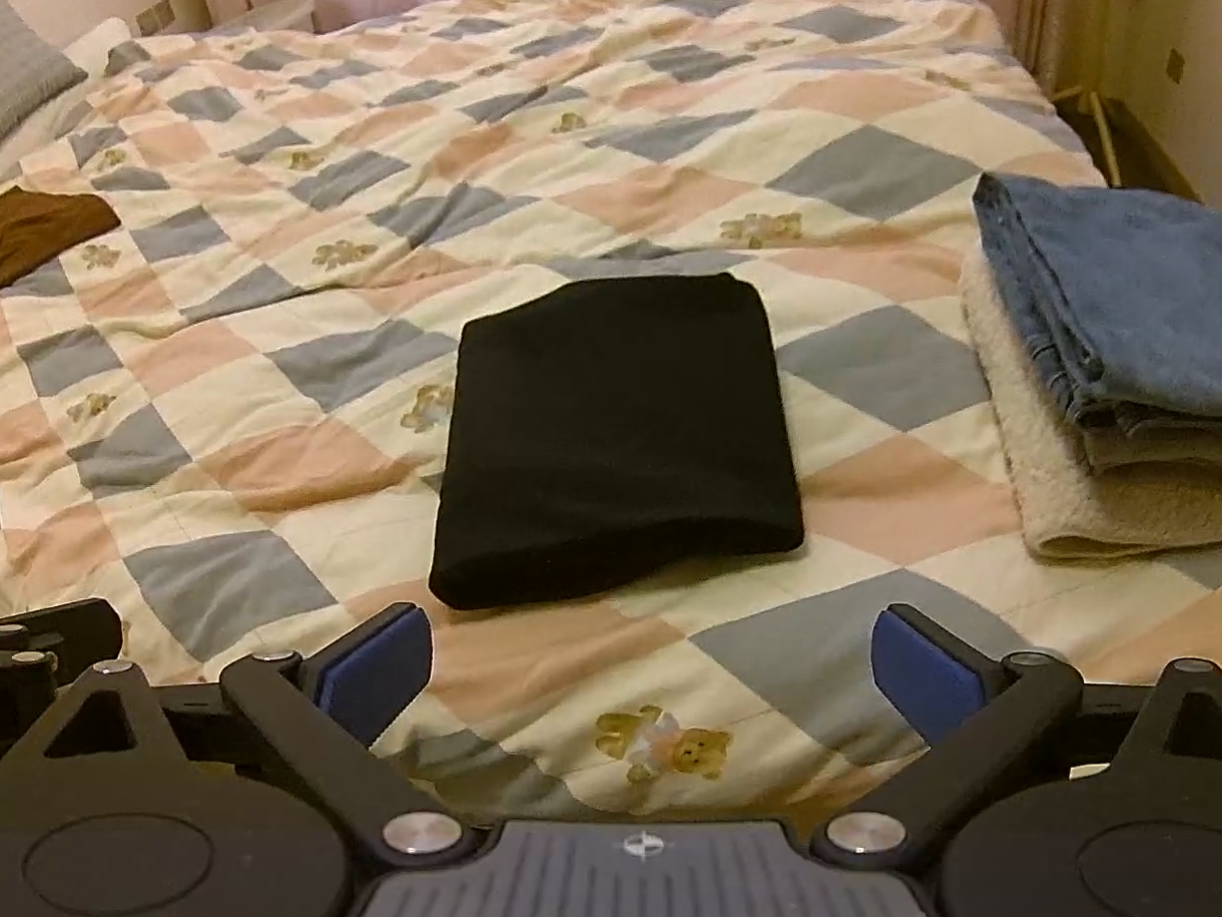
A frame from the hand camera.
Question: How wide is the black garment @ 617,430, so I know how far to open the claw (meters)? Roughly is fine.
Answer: Around 0.24 m

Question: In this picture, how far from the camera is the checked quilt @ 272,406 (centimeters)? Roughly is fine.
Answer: Around 63 cm

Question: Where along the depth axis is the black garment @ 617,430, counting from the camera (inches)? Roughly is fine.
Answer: Around 20 in

